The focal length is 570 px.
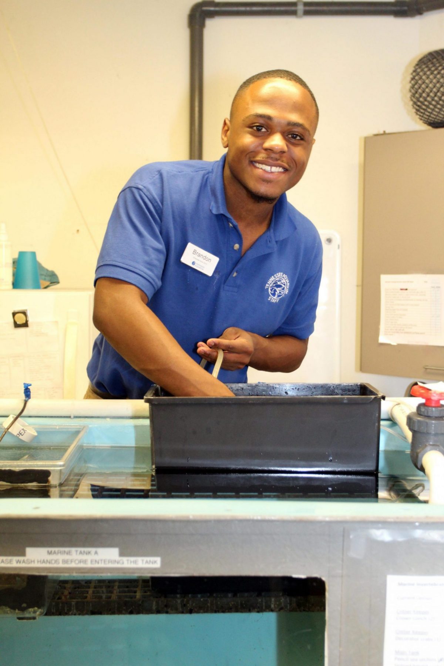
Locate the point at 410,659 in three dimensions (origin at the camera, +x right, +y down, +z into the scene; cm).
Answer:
(20, 35, 60)

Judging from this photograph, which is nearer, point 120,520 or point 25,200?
point 120,520

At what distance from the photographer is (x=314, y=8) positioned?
2602 mm

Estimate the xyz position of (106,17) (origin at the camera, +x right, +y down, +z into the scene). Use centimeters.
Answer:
(-53, -144, 260)

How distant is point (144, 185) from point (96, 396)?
0.62m

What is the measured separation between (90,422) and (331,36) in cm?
238

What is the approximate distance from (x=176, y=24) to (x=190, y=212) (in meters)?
1.69

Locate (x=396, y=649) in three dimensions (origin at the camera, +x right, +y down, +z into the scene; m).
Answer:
(0.18, 0.33, 0.60)

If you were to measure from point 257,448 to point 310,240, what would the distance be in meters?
0.90

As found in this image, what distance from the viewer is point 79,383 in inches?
84.8

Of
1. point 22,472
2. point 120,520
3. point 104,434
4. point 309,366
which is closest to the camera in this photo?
point 120,520

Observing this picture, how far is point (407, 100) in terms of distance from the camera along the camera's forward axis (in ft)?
8.84

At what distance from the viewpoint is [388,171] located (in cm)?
239

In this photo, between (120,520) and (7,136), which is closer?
(120,520)

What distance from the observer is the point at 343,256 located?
2.79 meters

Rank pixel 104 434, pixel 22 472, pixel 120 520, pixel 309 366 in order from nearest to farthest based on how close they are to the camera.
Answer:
pixel 120 520 → pixel 22 472 → pixel 104 434 → pixel 309 366

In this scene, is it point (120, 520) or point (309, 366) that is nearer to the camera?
point (120, 520)

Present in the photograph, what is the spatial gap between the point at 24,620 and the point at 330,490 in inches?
18.3

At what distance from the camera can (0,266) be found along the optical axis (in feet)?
7.19

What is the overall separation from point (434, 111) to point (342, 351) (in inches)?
44.7

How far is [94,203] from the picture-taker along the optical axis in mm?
2688

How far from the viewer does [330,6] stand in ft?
8.52

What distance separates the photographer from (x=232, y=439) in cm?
79
